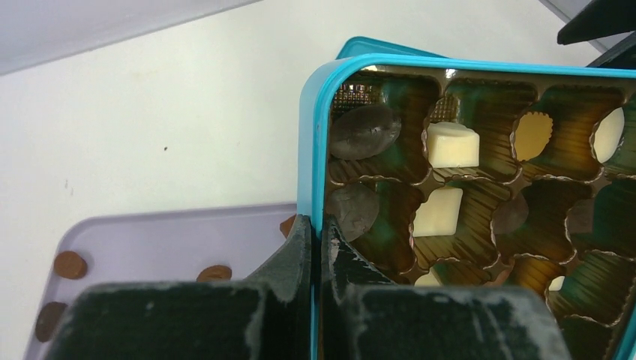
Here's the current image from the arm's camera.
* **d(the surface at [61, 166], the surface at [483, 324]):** 528 millimetres
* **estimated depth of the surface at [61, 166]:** 419 millimetres
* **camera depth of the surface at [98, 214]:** 386 millimetres
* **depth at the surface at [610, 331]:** 175 millimetres
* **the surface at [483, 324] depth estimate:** 32 millimetres
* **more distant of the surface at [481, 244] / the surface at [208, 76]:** the surface at [208, 76]
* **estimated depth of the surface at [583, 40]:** 298 millimetres
